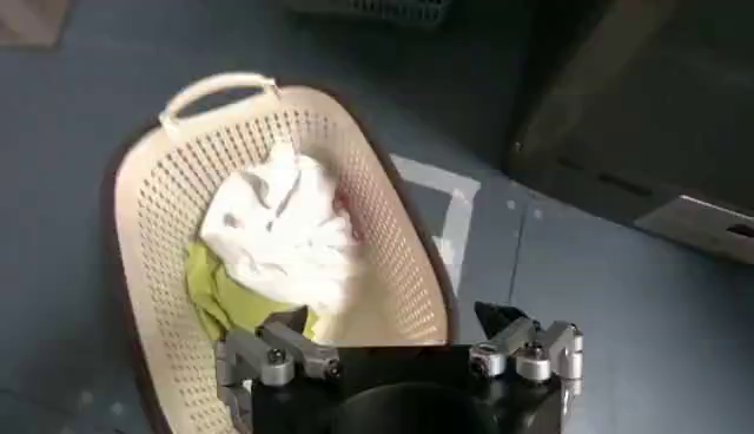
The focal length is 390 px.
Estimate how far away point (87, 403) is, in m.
0.528
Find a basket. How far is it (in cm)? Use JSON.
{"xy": [171, 168], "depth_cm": 49.5}
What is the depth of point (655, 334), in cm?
56.3
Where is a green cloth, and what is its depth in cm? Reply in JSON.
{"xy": [231, 307], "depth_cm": 47.6}
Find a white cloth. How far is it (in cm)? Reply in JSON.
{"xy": [278, 235], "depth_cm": 49.9}
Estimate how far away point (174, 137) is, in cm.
46.9
